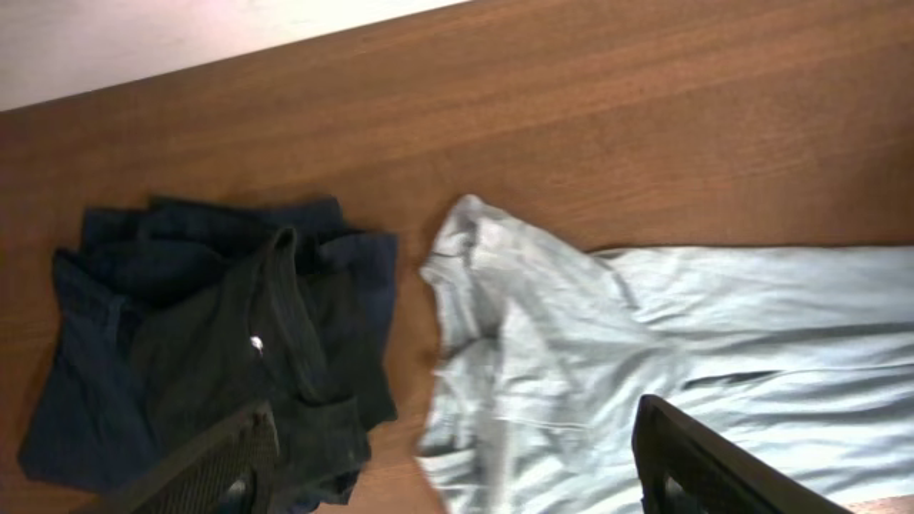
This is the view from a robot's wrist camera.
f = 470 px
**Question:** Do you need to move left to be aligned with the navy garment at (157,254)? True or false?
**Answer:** True

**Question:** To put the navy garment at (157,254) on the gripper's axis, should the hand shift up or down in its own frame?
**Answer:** Down

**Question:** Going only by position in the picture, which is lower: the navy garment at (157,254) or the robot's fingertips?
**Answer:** The robot's fingertips

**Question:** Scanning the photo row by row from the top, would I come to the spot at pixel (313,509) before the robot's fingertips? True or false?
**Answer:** False

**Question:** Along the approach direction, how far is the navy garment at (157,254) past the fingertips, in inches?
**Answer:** 11.1 inches

